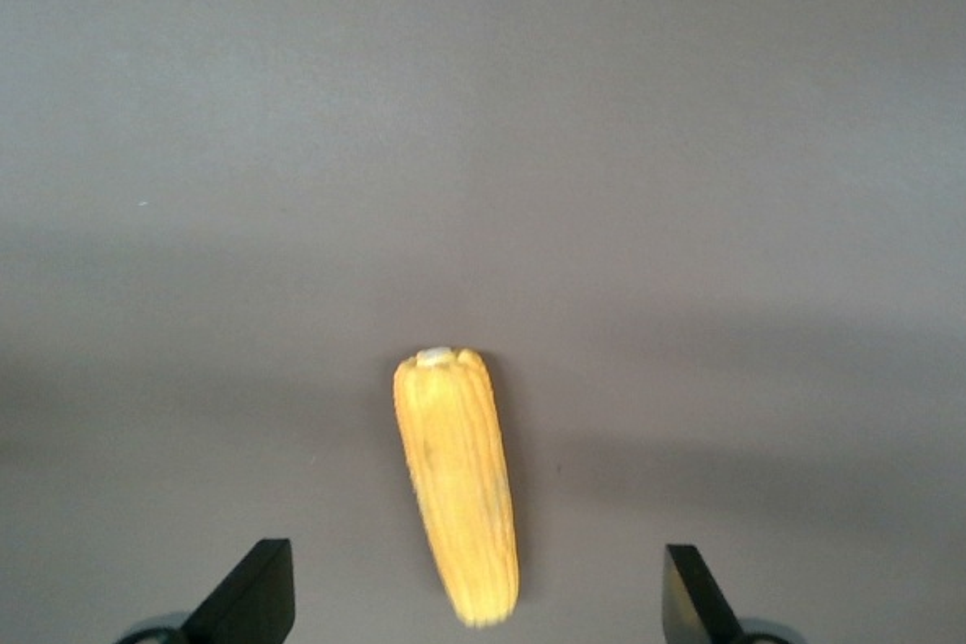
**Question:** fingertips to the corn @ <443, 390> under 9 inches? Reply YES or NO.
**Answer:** YES

